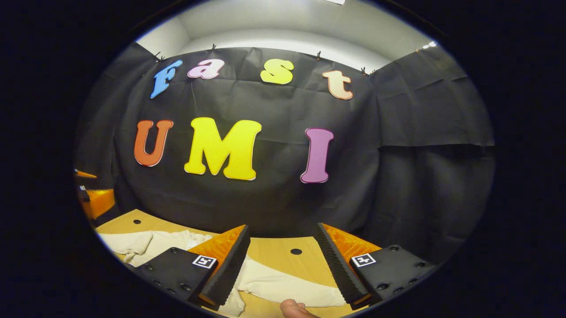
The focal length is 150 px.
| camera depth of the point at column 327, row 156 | 72.1 cm |
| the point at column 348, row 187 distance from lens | 74.3 cm |
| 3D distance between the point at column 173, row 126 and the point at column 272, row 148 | 55.8 cm |
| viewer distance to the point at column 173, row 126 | 55.4 cm |
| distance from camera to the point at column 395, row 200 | 53.9 cm |
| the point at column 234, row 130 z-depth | 64.5 cm |
